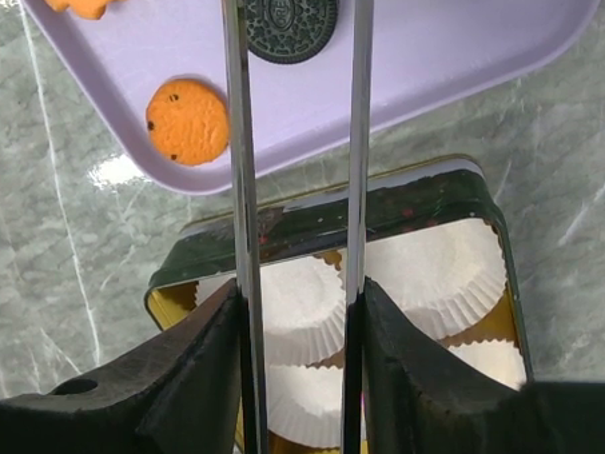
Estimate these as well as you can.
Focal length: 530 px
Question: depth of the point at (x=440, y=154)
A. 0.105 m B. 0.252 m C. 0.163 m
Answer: B

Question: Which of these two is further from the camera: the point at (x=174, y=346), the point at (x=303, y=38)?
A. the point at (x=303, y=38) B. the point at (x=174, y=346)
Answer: A

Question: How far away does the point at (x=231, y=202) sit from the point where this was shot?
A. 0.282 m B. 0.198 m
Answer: A

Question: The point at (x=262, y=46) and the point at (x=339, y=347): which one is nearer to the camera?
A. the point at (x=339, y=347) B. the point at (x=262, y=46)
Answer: B

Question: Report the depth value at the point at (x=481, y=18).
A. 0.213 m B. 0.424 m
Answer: A

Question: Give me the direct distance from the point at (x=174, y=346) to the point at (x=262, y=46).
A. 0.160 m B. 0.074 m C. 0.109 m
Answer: A

